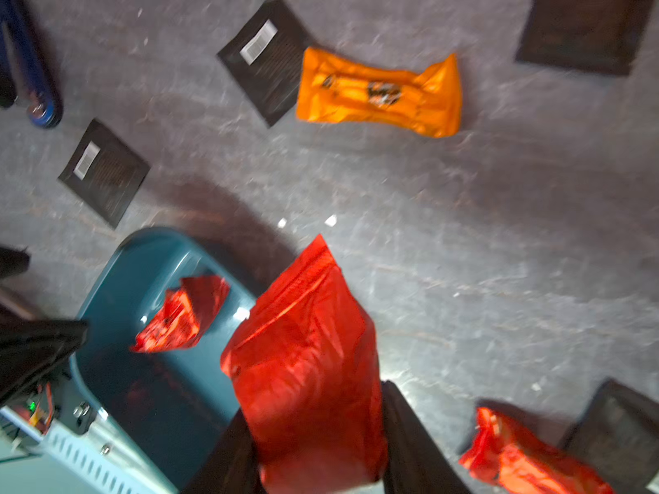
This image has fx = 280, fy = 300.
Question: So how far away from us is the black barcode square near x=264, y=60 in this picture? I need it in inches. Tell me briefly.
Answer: That's 10.5 in.

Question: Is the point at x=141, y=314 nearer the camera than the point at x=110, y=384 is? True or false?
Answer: False

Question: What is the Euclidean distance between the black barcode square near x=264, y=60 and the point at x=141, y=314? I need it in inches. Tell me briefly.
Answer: Just about 11.1 in.

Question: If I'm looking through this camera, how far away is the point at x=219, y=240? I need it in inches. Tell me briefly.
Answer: Roughly 11.2 in from the viewpoint.

